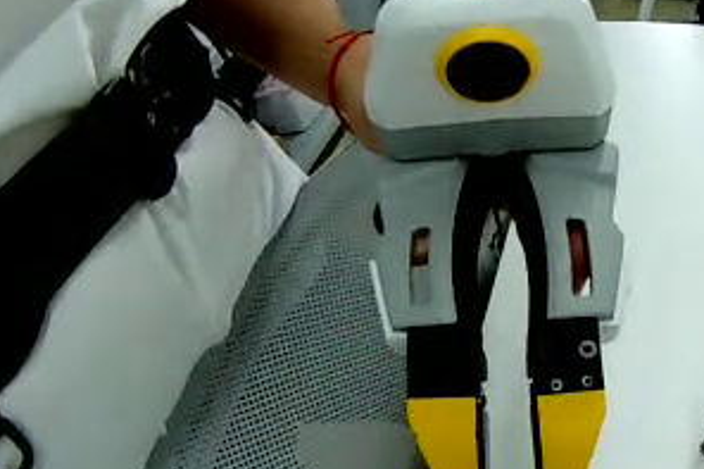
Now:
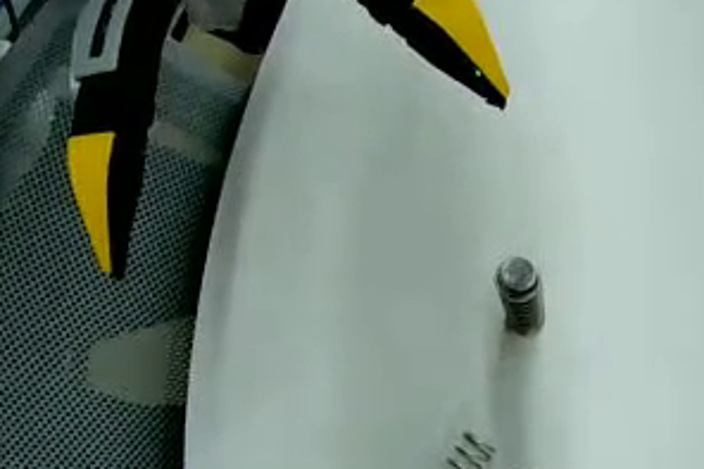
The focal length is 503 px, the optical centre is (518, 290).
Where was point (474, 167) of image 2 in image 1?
[675, 341]
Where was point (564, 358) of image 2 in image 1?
out of view
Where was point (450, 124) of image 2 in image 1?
[656, 308]
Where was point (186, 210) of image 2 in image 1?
hidden
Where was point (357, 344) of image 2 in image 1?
[593, 455]
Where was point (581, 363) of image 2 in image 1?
out of view
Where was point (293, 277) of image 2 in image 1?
hidden
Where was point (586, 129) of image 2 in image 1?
out of view
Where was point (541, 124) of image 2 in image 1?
out of view
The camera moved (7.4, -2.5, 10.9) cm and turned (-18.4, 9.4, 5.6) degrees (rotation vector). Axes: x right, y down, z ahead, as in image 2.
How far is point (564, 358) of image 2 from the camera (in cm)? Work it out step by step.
Match in image 1: out of view, so can't triangulate
Depth by eye ≈ 21.5 cm
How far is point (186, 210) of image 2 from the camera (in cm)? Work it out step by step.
Match in image 1: hidden, so can't triangulate
Depth by eye ≈ 25.1 cm
